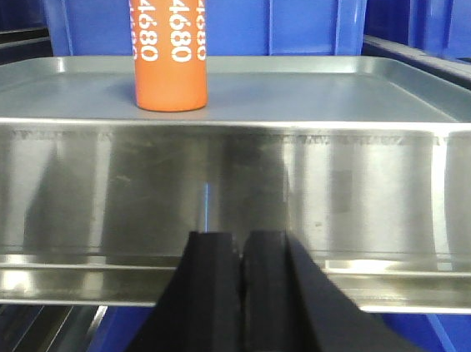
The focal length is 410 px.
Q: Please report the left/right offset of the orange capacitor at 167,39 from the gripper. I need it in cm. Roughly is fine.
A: 4 cm to the left.
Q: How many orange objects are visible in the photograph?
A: There is one orange object visible.
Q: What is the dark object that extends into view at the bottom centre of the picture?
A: It is the black gripper of the robot or hand-held device.
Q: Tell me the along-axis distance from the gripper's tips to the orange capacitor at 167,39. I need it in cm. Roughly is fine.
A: ~15 cm.
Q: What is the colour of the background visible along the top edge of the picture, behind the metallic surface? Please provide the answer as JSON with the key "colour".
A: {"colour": "blue"}
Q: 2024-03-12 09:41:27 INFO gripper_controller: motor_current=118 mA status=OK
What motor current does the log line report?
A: The log line reports a motor current of 118 mA.
